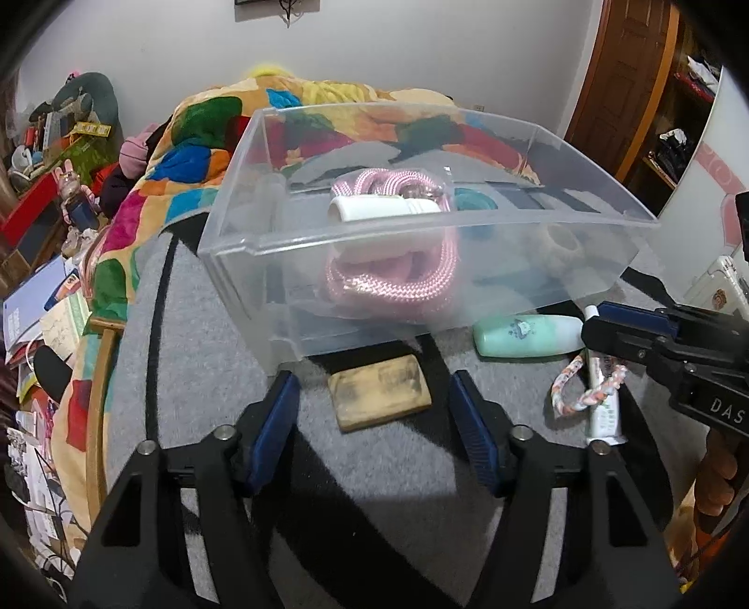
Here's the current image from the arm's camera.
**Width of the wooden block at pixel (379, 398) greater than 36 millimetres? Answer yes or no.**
no

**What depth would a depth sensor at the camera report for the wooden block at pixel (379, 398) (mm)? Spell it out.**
one hundred ten millimetres

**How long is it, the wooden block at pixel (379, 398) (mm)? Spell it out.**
thirty-nine millimetres

